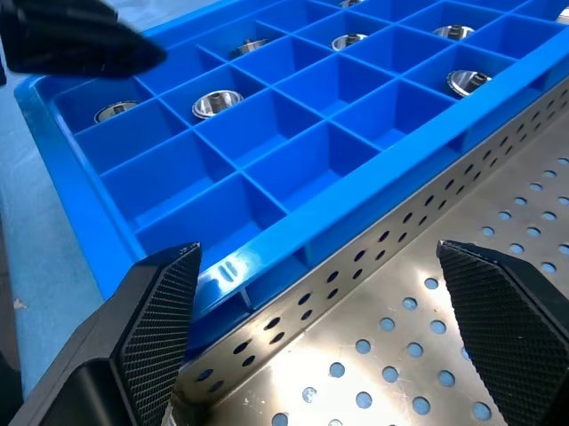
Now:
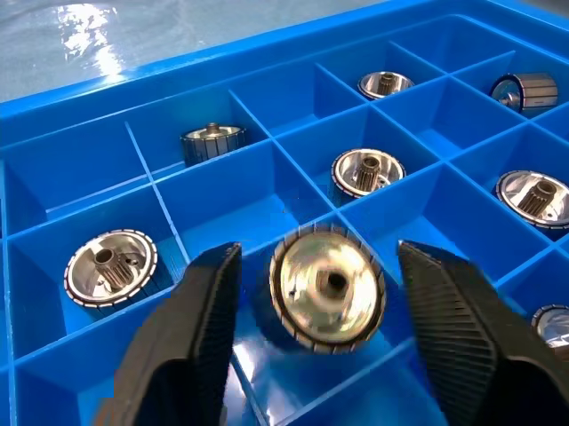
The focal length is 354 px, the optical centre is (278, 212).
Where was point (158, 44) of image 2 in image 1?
hidden
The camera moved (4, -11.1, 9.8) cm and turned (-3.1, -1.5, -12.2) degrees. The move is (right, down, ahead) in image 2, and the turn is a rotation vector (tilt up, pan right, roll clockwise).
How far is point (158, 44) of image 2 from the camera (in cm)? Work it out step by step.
Same point in image 1: hidden, so can't triangulate
Depth by eye ≈ 31.3 cm
